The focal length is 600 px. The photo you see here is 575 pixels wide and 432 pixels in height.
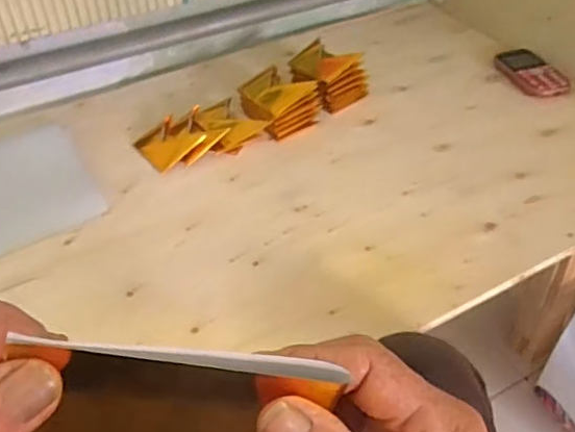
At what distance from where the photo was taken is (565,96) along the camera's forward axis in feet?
3.028

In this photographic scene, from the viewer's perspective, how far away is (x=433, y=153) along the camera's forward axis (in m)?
0.829

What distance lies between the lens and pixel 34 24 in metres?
0.847

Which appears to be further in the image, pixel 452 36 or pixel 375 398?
pixel 452 36

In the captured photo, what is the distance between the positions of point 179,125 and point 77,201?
18.2cm

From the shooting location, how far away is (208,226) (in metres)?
0.730

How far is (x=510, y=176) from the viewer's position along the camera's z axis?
2.588ft

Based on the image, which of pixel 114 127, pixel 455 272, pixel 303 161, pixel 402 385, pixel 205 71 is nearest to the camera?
pixel 402 385

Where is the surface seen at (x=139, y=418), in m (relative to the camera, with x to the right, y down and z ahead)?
(-0.114, 0.155, 0.459)

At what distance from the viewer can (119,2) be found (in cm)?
89.1

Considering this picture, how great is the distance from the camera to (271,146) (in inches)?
33.16

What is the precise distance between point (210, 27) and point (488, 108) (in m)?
0.480

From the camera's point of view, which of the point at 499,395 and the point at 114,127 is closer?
the point at 114,127

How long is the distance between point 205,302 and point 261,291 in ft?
0.201

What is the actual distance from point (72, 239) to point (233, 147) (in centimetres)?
25.0

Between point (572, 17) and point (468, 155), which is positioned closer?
point (468, 155)

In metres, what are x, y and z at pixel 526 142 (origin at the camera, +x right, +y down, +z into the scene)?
(0.338, -0.105, 0.850)

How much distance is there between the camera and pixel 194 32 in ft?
3.351

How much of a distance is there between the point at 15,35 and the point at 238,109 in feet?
1.072

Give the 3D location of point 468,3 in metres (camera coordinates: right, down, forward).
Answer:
(0.333, -0.392, 1.108)

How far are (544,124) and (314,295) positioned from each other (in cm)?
47.6

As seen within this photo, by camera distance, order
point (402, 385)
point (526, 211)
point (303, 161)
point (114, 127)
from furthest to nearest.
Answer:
point (114, 127), point (303, 161), point (526, 211), point (402, 385)

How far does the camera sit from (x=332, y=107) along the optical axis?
0.907m
